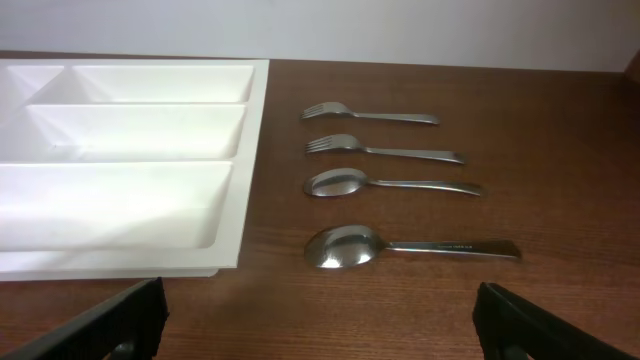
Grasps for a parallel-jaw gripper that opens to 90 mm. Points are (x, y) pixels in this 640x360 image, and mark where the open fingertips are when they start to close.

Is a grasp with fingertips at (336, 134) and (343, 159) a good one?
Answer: Yes

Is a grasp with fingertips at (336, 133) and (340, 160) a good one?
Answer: Yes

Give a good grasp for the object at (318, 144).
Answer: [[344, 132], [345, 161]]

